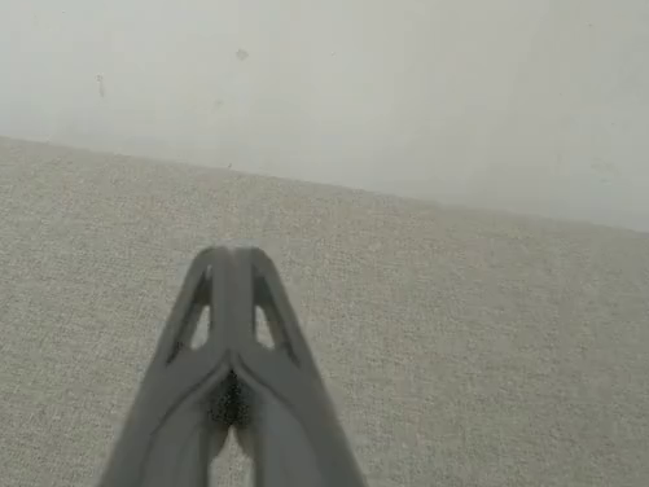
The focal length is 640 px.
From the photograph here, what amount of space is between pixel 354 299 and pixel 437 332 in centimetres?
4.4

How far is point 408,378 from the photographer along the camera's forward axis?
1.004 feet

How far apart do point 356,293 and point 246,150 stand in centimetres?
25.4

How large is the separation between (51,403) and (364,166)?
0.366 m

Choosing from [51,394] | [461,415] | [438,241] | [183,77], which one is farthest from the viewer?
[183,77]

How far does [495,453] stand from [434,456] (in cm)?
2.7

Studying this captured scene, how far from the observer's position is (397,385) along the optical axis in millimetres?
300

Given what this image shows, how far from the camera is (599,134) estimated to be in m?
0.529

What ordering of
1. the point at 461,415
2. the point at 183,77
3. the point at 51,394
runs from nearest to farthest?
1. the point at 51,394
2. the point at 461,415
3. the point at 183,77

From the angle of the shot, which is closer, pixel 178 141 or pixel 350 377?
pixel 350 377

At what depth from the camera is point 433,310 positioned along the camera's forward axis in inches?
13.75

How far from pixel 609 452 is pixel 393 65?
1.030 feet

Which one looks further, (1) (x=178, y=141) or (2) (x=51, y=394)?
(1) (x=178, y=141)

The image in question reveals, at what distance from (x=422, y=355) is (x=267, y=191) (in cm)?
15.8

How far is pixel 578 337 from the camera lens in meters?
0.357

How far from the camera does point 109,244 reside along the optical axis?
0.341 meters

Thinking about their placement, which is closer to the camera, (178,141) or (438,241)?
(438,241)

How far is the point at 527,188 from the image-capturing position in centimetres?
56.6

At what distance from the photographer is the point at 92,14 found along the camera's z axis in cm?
48.8

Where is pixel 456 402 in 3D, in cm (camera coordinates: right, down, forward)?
(5.7, 7.0, 30.1)

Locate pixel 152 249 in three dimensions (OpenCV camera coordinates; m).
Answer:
(-0.095, 0.004, 0.344)

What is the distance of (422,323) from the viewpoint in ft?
1.111

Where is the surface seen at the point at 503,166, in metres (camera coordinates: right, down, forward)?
(0.146, -0.065, 0.554)
